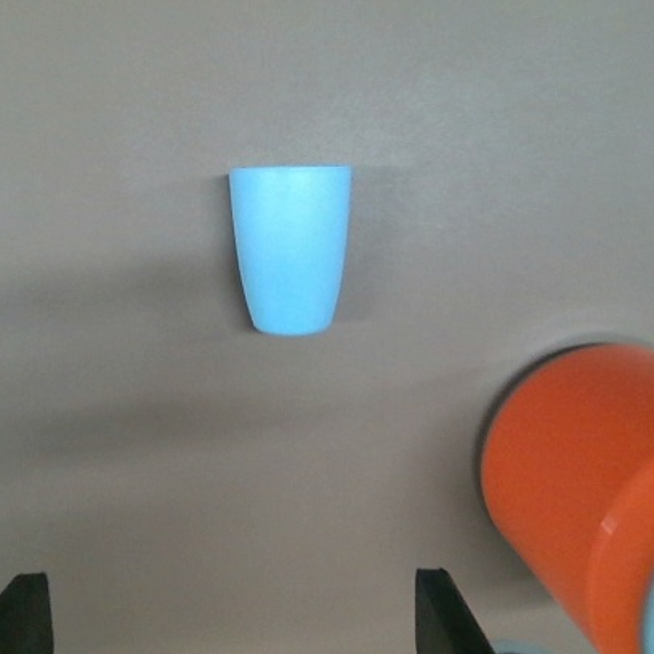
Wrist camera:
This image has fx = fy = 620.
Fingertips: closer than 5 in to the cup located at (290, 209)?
No
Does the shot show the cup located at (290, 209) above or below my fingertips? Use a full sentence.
The cup located at (290, 209) appears above the fingertips in the shot.
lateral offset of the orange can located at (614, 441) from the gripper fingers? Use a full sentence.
The off-center distance of the orange can located at (614, 441) from the gripper centerline is 7.9 in to the right.
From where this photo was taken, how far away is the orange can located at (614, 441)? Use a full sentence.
The distance from the camera to the orange can located at (614, 441) is 13.5 in.
